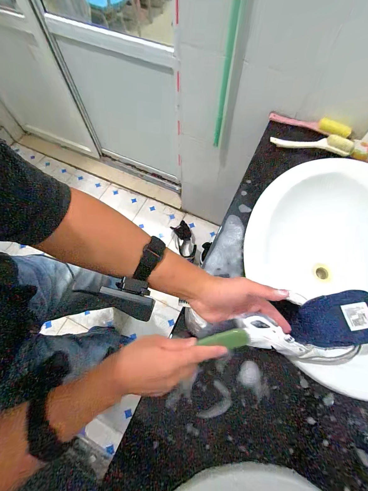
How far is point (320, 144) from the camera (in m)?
0.557
